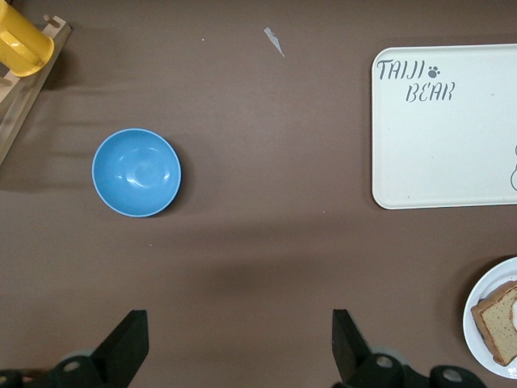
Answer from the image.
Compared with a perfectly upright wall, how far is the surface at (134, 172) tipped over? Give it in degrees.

78 deg

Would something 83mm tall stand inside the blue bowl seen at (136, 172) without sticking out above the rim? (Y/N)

N

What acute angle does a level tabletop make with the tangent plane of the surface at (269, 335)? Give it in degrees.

0 deg

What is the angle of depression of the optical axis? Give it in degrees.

85 deg

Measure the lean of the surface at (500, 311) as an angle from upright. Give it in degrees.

80 deg

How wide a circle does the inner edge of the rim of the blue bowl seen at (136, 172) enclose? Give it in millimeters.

123mm

